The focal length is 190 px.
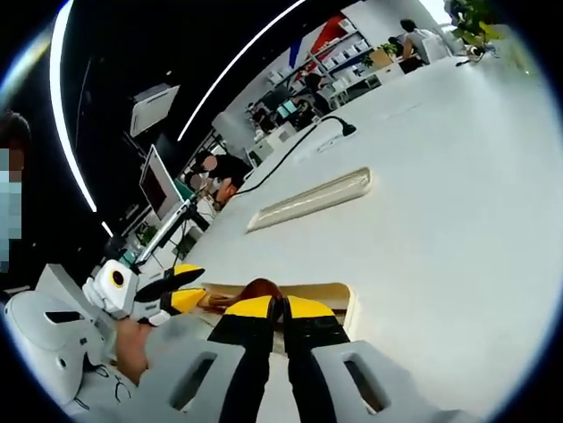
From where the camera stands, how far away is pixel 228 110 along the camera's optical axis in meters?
5.01

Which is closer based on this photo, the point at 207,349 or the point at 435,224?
the point at 207,349

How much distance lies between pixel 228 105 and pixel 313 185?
5924 millimetres

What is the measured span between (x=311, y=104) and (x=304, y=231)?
15.812 feet

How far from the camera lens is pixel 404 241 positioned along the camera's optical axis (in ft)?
0.39

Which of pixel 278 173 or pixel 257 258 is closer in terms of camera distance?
pixel 257 258

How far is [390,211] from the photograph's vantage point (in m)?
0.15

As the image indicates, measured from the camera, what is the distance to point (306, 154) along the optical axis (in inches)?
19.69

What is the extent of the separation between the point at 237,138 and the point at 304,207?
5.48 m

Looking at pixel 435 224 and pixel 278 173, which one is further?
pixel 278 173

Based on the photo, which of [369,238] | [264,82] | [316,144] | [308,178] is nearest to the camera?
[369,238]

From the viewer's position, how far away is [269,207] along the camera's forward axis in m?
0.36

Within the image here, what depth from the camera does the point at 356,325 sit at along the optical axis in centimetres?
9.8

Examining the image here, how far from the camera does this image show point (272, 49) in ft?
11.86

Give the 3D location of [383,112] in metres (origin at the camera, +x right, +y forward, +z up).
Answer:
(0.247, 0.361, 0.239)

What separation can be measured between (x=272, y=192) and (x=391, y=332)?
383mm

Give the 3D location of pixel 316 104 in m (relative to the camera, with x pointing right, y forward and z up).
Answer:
(0.852, 3.967, 2.577)

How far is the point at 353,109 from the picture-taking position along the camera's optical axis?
61.0 cm

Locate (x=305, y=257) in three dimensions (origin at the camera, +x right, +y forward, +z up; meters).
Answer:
(0.024, 0.187, -0.046)

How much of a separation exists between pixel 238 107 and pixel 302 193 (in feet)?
18.63

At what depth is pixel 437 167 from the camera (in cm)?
13.9

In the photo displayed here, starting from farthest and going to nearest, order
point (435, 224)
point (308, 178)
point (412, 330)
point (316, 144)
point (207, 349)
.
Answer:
point (316, 144)
point (308, 178)
point (435, 224)
point (412, 330)
point (207, 349)
